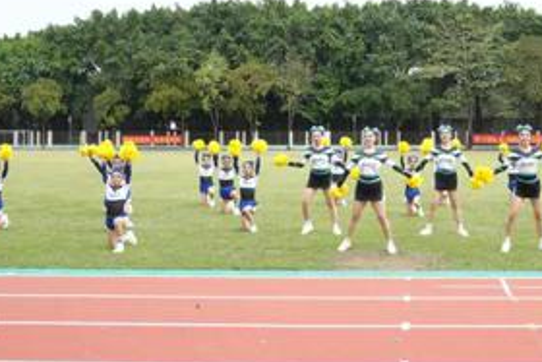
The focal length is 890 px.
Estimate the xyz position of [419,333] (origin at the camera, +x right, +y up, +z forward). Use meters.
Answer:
(1.55, -1.59, 9.24)

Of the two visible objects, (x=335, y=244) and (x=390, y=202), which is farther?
(x=390, y=202)

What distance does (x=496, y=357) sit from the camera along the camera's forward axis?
8201 mm

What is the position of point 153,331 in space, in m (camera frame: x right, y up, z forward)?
(-1.20, -1.57, 9.70)

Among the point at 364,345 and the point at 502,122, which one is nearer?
the point at 364,345

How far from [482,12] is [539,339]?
6792 cm

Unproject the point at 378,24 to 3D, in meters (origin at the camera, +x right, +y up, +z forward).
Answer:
(8.74, 12.82, 71.39)

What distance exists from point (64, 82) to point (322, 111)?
23.1 meters

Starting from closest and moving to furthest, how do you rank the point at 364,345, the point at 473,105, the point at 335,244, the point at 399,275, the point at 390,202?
the point at 364,345
the point at 399,275
the point at 335,244
the point at 390,202
the point at 473,105

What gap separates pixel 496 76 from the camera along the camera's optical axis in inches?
2579

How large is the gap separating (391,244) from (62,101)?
221ft

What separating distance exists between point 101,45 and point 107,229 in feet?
204

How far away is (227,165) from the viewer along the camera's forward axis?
2048cm

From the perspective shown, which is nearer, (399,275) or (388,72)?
(399,275)

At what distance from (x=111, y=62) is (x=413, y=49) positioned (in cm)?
2491

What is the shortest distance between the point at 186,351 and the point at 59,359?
1.15 m

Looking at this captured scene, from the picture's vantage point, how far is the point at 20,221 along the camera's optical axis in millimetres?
19352

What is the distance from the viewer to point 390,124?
227 ft

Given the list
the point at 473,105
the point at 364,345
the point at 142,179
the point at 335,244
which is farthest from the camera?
the point at 473,105

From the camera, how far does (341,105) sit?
69.5m

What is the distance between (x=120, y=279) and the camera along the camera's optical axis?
509 inches

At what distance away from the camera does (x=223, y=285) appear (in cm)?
1233

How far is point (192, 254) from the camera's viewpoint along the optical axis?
14706 mm
